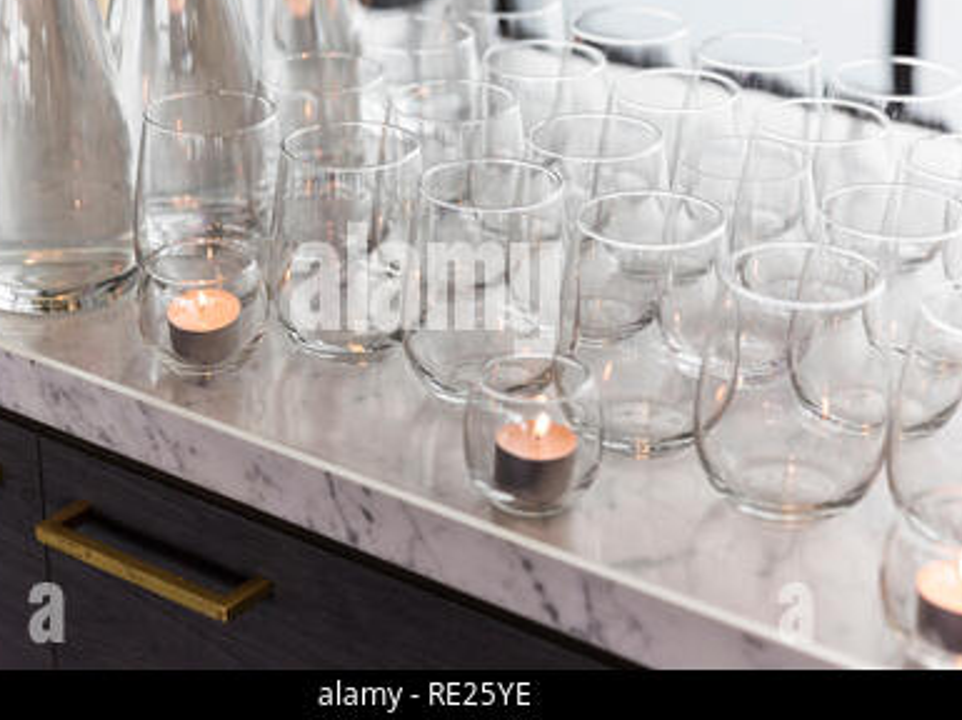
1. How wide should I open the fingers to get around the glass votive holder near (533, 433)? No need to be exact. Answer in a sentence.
Edge to edge, the glass votive holder near (533, 433) spans 5cm.
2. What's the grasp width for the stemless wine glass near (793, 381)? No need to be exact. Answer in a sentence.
Measured across, the stemless wine glass near (793, 381) comes to 8cm.
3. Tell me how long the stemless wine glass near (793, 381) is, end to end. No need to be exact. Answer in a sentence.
The object referred to as the stemless wine glass near (793, 381) is roughly 11cm long.
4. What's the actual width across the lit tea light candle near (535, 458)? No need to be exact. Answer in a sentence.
The true width of the lit tea light candle near (535, 458) is 4cm.
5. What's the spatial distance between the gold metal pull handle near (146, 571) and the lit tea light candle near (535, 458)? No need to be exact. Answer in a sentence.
In the real scene, the gold metal pull handle near (146, 571) and the lit tea light candle near (535, 458) are separated by 24cm, point to point.
